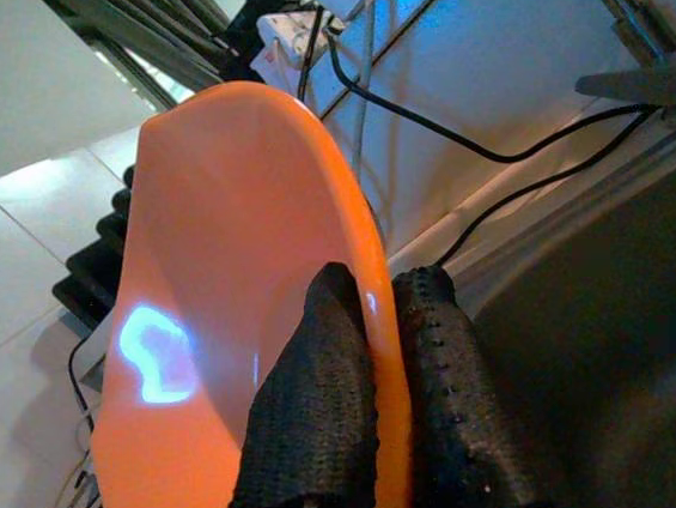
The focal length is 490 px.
Would you say the point at [448, 333] is behind the point at [326, 72], depth-wise, from the camera's view?
nope
Say the depth of the point at [18, 191]. In centimeters, please. A rough figure will do. Leave out the unit.
89
What distance separates the point at [451, 225] from the camera (centimeters)? A rough figure will do. Leave out the unit.
50
